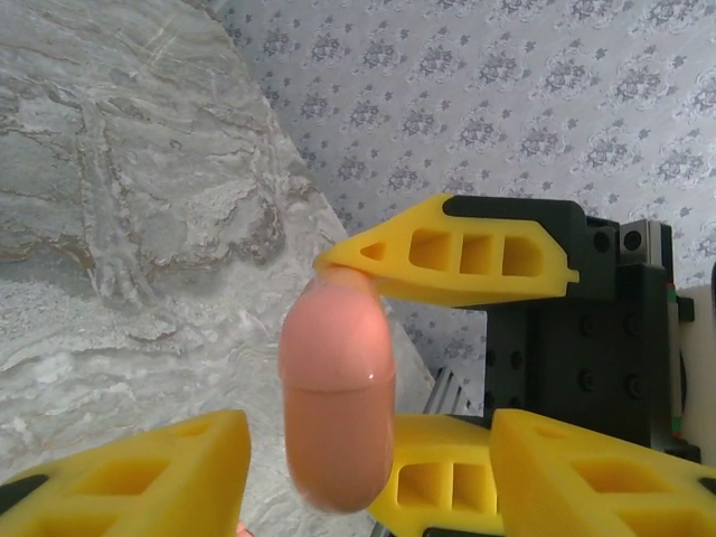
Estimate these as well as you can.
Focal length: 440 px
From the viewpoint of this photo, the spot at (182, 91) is 20 inches away.
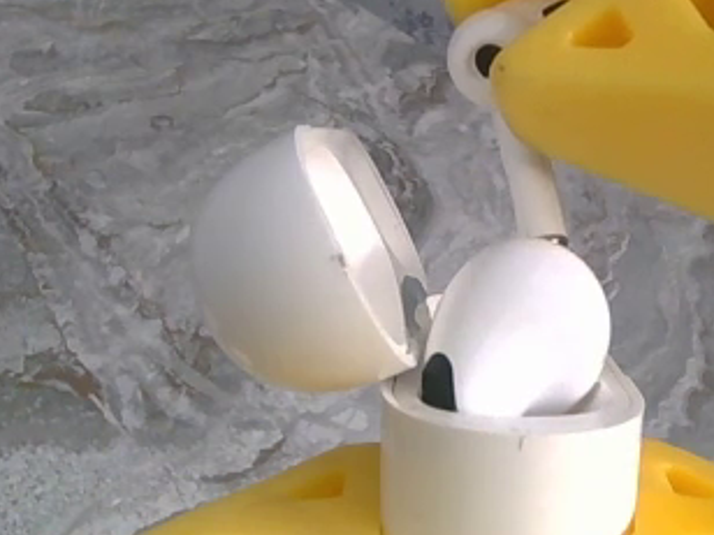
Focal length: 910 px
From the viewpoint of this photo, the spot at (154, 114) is 21 inches away.
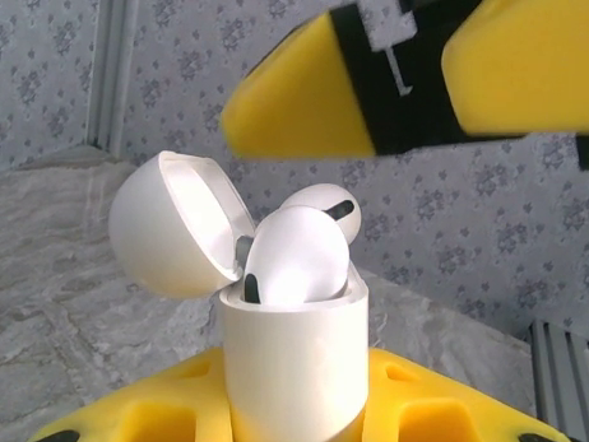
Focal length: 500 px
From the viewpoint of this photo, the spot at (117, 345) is 18 inches away.
